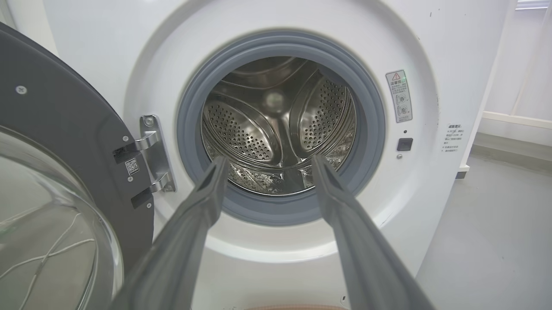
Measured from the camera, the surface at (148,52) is 11.1in away.
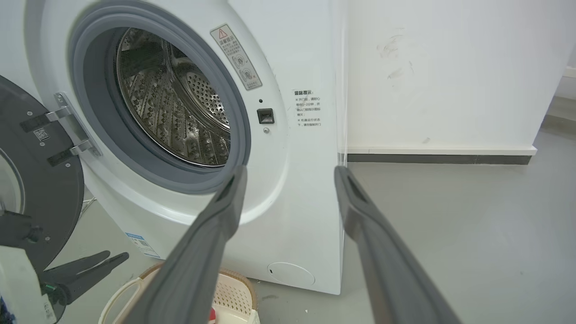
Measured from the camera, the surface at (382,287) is 2.4in away.
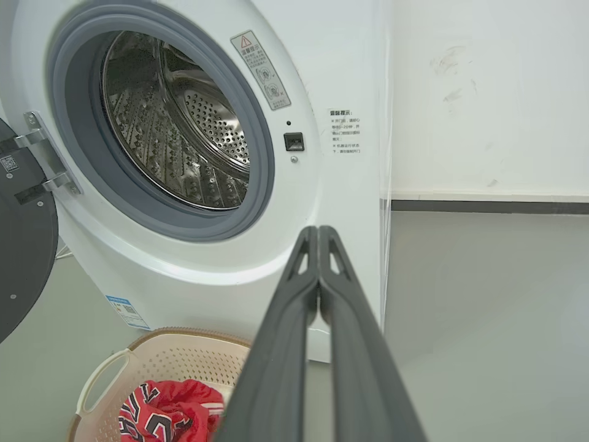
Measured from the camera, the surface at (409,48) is 29.7in away.
